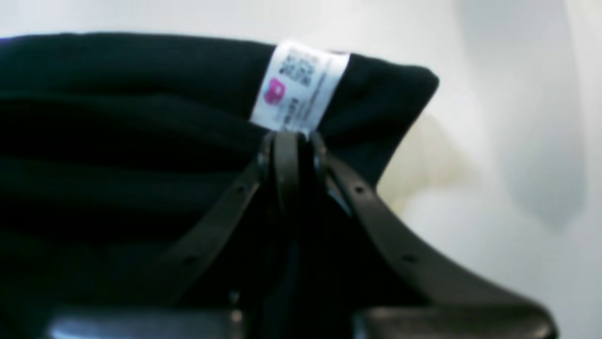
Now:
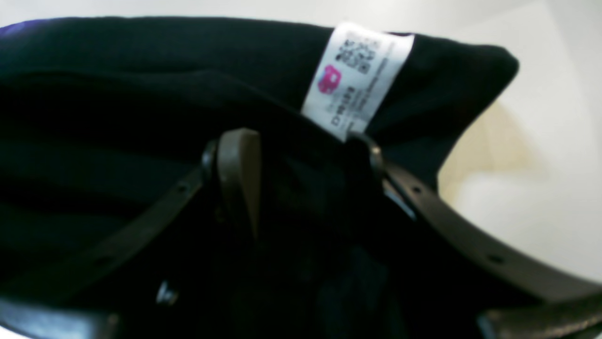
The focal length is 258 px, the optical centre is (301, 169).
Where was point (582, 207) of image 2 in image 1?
[452, 147]
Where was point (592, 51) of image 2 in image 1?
[472, 24]
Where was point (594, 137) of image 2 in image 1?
[467, 94]
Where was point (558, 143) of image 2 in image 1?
[438, 99]
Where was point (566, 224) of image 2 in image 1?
[438, 161]
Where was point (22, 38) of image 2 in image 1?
out of view
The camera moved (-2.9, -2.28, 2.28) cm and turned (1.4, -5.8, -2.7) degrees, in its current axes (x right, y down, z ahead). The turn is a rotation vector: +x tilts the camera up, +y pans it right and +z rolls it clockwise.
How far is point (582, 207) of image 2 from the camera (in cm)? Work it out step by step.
Same point in image 1: (452, 147)
Lens distortion: small
Corrected for the turn = (452, 147) rotated by (-1.4, 5.8, 2.7) degrees = (490, 160)
Parallax in x = 490 − 582 = -92 px
Pixels from centre = 490 − 301 = 189 px
Depth = (focal length × move right − pixels from centre × move ahead) / parallax = (258 × (-2.9) − 189 × 2.28) / (-92) = (-748.2 − 430.92) / (-92) = -1179.12 / (-92) = 12.8 cm
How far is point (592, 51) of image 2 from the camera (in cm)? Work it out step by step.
Same point in image 1: (472, 24)
Lens distortion: too large to triangulate
Depth by eye ≈ 15.3 cm
